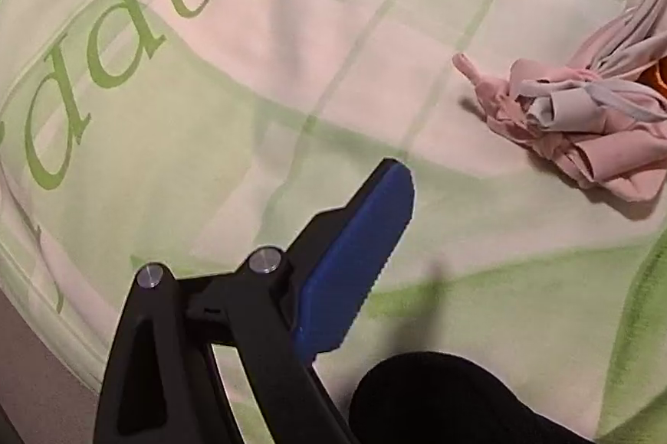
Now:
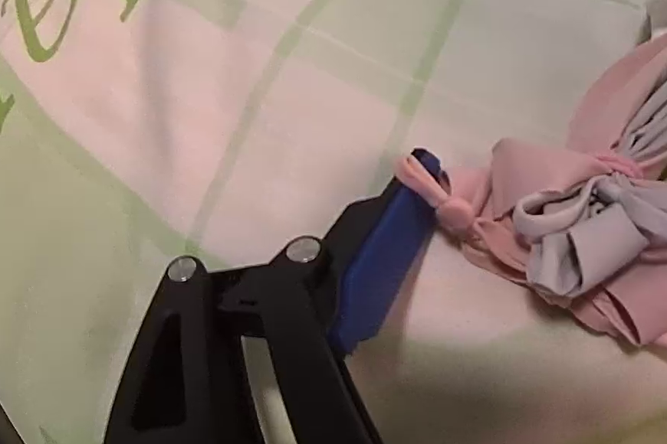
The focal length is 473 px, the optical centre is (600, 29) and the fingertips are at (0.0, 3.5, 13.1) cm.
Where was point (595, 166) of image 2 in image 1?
[574, 75]
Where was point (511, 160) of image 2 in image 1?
[522, 70]
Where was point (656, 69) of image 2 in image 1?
[618, 25]
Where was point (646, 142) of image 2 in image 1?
[609, 65]
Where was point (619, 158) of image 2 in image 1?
[591, 73]
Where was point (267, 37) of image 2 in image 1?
[371, 5]
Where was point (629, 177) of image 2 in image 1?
[596, 84]
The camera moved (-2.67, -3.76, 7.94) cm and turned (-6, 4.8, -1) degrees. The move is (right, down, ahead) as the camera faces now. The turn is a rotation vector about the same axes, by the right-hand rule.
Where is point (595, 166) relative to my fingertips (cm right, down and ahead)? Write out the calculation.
In image 1: (574, 75)
Lens distortion: small
Without the rotation = (574, 75) rotated by (6, -4.8, 1) degrees = (534, 25)
Parallax in y = 25 - 166 = -141 px
Pixels from centre = 25 - 29 = -4 px
Depth = (focal length · move down - pixels from centre · move ahead) / parallax = (473 · (-3.76) - (-4) · 7.94) / (-141) = (-1778.48 - (-31.76)) / (-141) = -1746.72 / (-141) = 12.4 cm
Right of the camera = (x - centre x) · depth / focal length = (595 - 600) · 12.4 / 473 = -0.1 cm
Down from the camera = (y - centre y) · depth / focal length = (166 - 29) · 12.4 / 473 = 3.6 cm
Offset = (right, down, depth) - fingertips = (-0.1, 3.6, 12.4) - (0.0, 3.5, 13.1) = (-0.1, 0.1, -0.7) cm
Would closing now pinch that exact spot? yes
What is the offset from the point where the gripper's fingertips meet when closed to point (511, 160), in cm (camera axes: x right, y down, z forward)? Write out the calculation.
In image 1: (522, 70)
Lens distortion: small
Without the rotation = (522, 70) rotated by (6, -4.8, 1) degrees = (481, 19)
Parallax in y = 19 - 160 = -141 px
Pixels from centre = 19 - 29 = -10 px
Depth = (focal length · move down - pixels from centre · move ahead) / parallax = (473 · (-3.76) - (-10) · 7.94) / (-141) = (-1778.48 - (-79.4)) / (-141) = -1699.08 / (-141) = 12.1 cm
Right of the camera ≈ -2.4 cm
Down from the camera ≈ 3.5 cm
Offset = (right, down, depth) - fingertips = (-2.4, 3.5, 12.1) - (0.0, 3.5, 13.1) = (-2.4, 0.0, -1.0) cm
Would closing now pinch that exact spot? maybe
